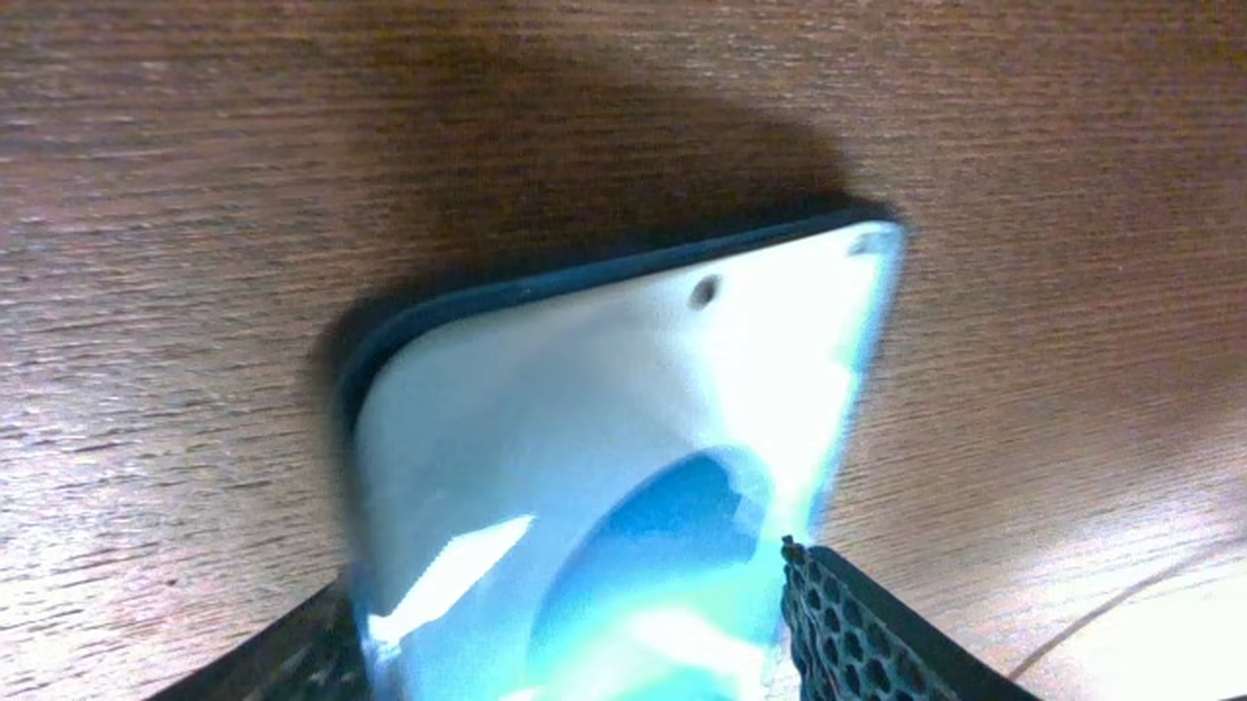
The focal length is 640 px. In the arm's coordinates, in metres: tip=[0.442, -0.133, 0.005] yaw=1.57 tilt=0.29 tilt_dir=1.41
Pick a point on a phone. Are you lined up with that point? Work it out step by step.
Phone: at (595, 409)
Spot straight below the gripper: (614, 566)
Error right in the image ≈ -0.003 m
Error up in the image ≈ 0.029 m
Image right, in the arm's axes = (cos(yaw), sin(yaw)) = (cos(1.57), sin(1.57)) = (0.001, 1.000)
Image up, in the arm's axes = (-sin(yaw), cos(yaw)) = (-1.000, 0.001)
Move = error right × image right + error up × image up = -0.003 × (0.001, 1.000) + 0.029 × (-1.000, 0.001) = (-0.029, -0.003) m
Goal = tip + move = (0.442, -0.133) + (-0.029, -0.003) = (0.413, -0.136) m
Distance to move = √((-0.029)² + (-0.003)²) = 0.029 m
Lined up (within 0.02 m)? 0.029 ≥ 0.02, so no
